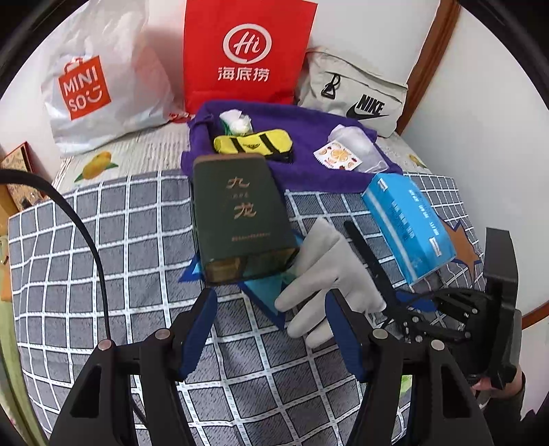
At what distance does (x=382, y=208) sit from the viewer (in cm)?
27.0

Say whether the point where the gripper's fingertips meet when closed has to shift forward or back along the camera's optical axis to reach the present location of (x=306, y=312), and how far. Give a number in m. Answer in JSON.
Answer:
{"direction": "forward", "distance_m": 0.045}

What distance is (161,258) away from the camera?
0.642ft

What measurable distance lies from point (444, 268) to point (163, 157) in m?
0.49

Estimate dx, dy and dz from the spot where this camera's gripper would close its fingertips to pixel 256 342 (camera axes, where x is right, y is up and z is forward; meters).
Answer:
(-0.013, -0.060, 0.044)

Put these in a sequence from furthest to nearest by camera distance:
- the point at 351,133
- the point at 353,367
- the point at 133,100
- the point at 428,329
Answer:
the point at 351,133 → the point at 133,100 → the point at 428,329 → the point at 353,367

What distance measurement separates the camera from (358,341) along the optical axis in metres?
0.07

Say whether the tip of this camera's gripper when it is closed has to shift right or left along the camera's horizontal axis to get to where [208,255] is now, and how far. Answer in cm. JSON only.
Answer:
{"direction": "left", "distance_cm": 4.6}

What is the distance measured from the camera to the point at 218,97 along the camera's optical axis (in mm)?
338

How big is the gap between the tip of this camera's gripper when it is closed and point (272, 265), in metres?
0.06

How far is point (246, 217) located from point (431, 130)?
2.550 feet

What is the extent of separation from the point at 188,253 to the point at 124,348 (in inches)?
5.75

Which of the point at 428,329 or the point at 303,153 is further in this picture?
the point at 303,153

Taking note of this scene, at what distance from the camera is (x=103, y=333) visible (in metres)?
0.14

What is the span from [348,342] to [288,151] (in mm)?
265

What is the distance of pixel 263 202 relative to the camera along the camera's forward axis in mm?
182

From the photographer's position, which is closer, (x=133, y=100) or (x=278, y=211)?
(x=278, y=211)

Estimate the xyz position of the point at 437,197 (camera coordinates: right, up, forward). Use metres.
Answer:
(0.390, 0.097, 0.373)

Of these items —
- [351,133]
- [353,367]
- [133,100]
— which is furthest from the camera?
[351,133]

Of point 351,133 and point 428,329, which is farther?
point 351,133

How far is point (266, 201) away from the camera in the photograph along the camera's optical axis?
0.18m

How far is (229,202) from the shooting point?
17.5cm

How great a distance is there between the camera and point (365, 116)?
408 millimetres

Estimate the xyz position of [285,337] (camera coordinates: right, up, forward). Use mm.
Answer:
(14, -92, 182)

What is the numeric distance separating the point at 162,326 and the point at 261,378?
10.1 cm

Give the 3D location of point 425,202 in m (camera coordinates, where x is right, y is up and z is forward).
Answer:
(0.235, 0.054, 0.252)

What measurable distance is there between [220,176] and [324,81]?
365 mm
